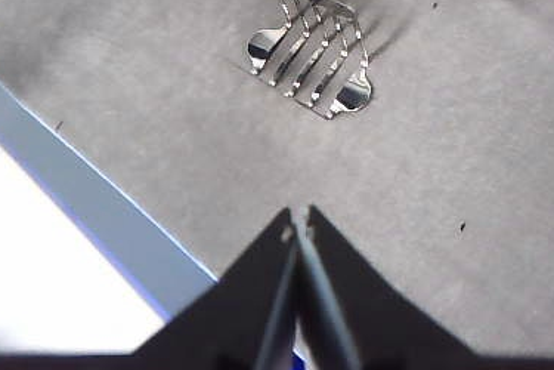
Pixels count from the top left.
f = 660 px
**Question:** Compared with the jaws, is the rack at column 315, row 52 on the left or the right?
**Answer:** right

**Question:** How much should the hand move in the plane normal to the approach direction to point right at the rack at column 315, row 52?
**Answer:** 0.012 m right / 0.082 m down

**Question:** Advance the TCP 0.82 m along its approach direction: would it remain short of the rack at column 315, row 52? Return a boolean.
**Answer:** False

